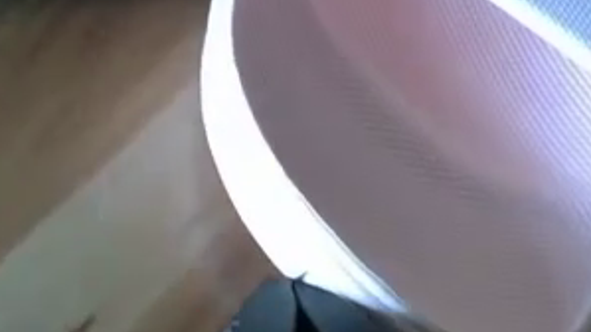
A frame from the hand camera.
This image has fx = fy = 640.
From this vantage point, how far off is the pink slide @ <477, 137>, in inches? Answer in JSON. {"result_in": 4.9}
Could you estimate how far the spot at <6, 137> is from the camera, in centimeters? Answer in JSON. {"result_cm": 11.8}
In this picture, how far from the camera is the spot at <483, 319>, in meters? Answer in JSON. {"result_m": 0.106}
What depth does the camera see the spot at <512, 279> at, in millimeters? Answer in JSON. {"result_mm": 114}
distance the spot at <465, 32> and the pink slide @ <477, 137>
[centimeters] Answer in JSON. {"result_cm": 1.9}
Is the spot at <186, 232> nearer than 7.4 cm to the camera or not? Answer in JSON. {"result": false}
